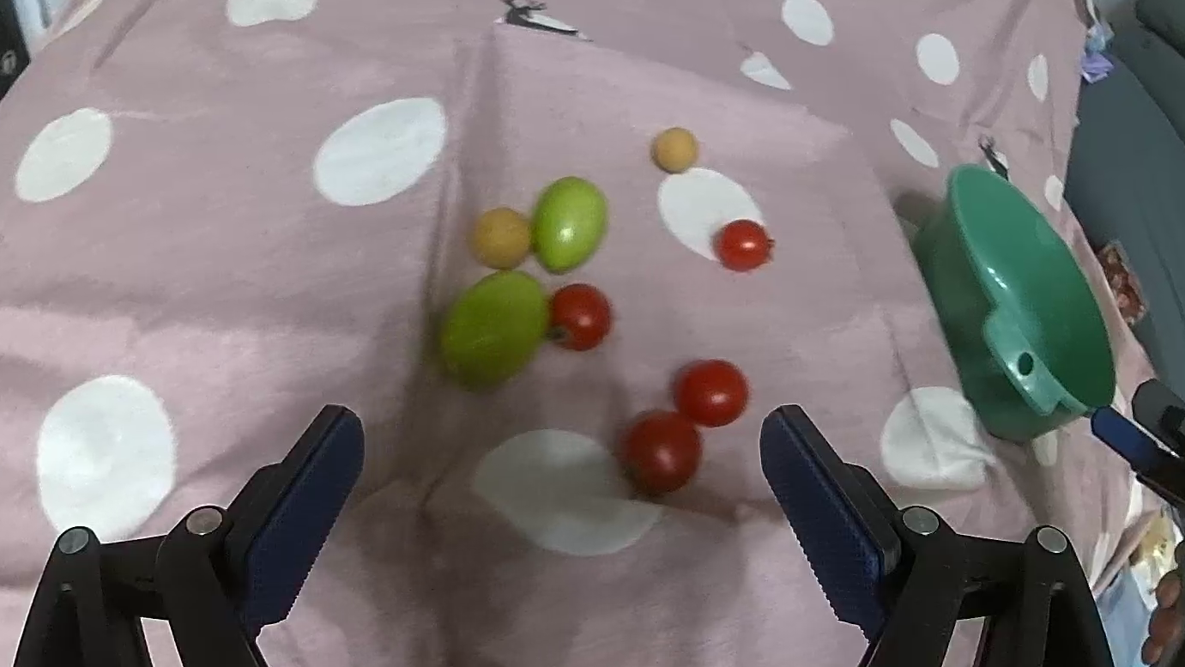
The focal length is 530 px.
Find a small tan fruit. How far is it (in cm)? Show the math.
Position in the image: (499, 239)
Opposite edges: (470, 238), (530, 238)
Size in the image = 530 - 470 = 60 px
Actual size: about 2.6 cm
Distance = focal length * actual size / size in the image = 530 * 2.6 / 60 = 23.0 cm
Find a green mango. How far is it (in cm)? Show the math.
Position in the image: (571, 208)
Opposite edges: (532, 225), (606, 225)
Size in the image = 606 - 532 = 74 px
Actual size: about 3.3 cm
Distance = focal length * actual size / size in the image = 530 * 3.3 / 74 = 23.6 cm
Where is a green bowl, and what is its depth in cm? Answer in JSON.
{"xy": [986, 297], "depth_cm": 21.5}
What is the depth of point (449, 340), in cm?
18.2
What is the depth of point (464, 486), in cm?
15.6
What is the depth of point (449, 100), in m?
0.252
